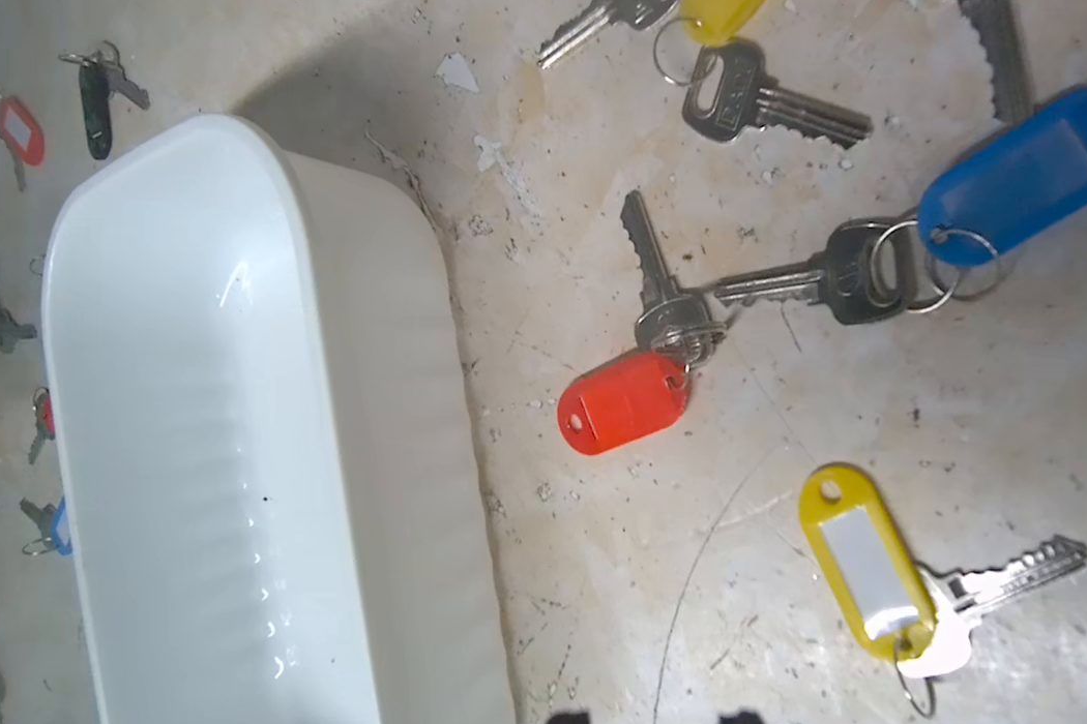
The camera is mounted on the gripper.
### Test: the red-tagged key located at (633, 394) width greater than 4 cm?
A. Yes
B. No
B. No

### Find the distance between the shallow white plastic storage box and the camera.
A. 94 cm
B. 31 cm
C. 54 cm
B. 31 cm

